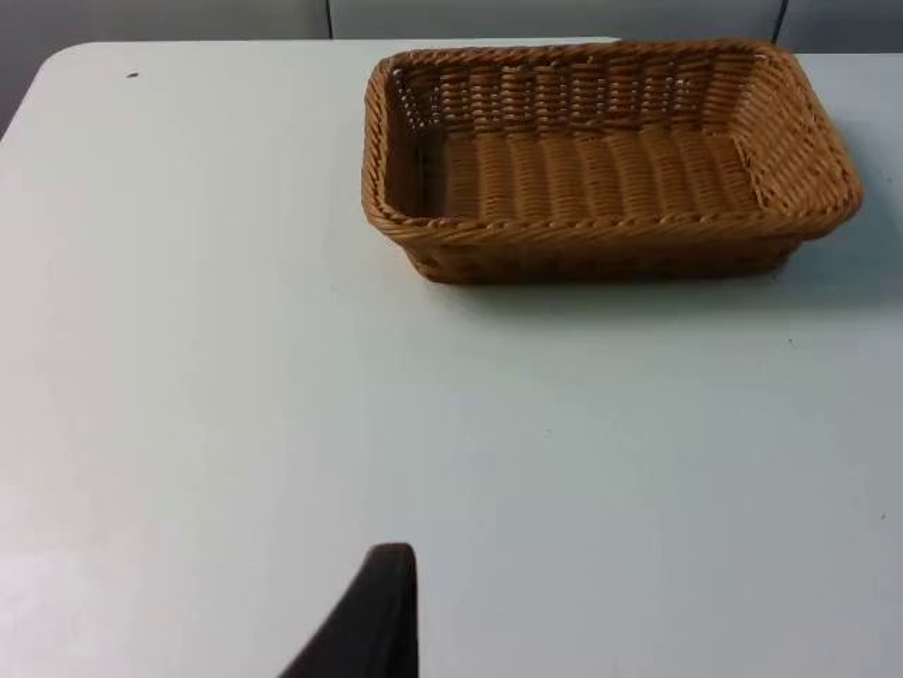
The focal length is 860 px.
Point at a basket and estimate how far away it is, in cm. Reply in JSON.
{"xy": [607, 157], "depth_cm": 63.7}
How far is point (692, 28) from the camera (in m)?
0.79
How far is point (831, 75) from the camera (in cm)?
72.2
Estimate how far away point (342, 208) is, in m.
0.61
